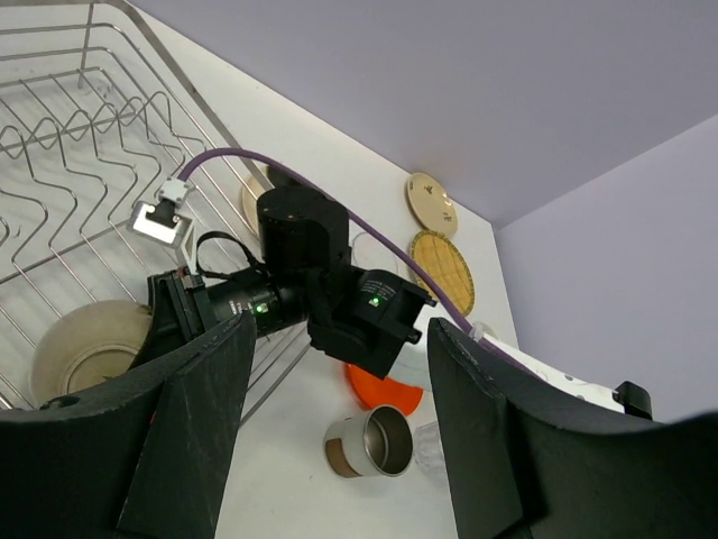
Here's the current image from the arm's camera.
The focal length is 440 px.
As for the metal cup at pixel (365, 444) and the spot at (173, 403), the farther away is the metal cup at pixel (365, 444).
The rack at pixel (76, 280) lies at roughly 41.7 cm from the camera.
The spot at (367, 88) sits deeper in the scene than the spot at (89, 496), by 67.6 cm.
Between the spot at (485, 305) and the spot at (640, 414), the nearer to the camera turns out to be the spot at (640, 414).
The spot at (276, 99) is at a depth of 72.6 cm.
The camera's distance to the spot at (270, 120) comes out to 69.6 cm.
The real-world distance between the metal cup at pixel (365, 444) and the rack at pixel (76, 280) is approximately 33.2 cm.
